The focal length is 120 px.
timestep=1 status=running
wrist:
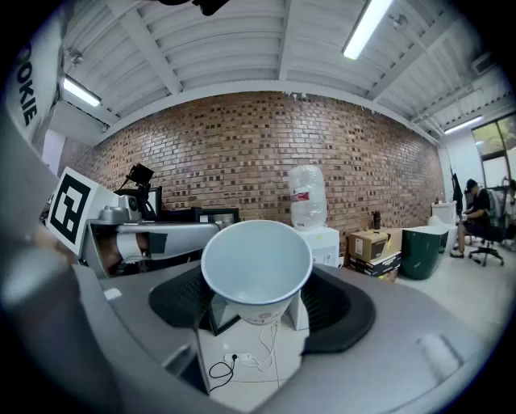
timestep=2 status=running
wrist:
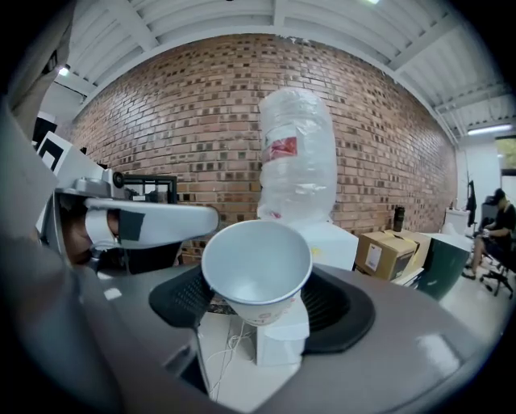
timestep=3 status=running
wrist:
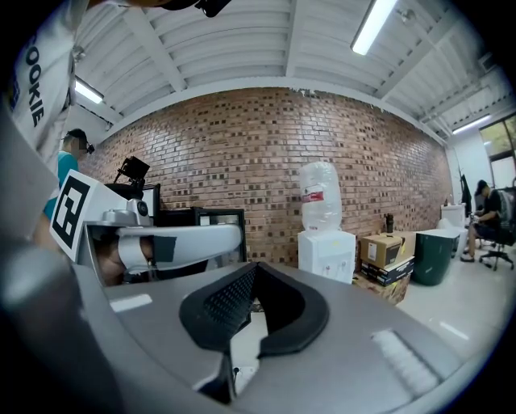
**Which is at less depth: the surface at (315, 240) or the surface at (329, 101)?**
The surface at (315, 240)

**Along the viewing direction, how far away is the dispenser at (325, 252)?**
606 mm

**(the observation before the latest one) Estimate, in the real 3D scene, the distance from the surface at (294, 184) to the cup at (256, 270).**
260 mm

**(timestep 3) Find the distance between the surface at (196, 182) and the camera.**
1068 mm

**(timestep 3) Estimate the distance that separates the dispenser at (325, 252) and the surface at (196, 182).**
1173 mm

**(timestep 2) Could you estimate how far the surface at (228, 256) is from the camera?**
89 mm

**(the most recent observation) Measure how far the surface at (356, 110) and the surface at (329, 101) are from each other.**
386 mm

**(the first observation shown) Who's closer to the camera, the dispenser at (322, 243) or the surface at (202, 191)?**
The dispenser at (322, 243)

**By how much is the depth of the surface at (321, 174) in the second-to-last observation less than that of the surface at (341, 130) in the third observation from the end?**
893 mm

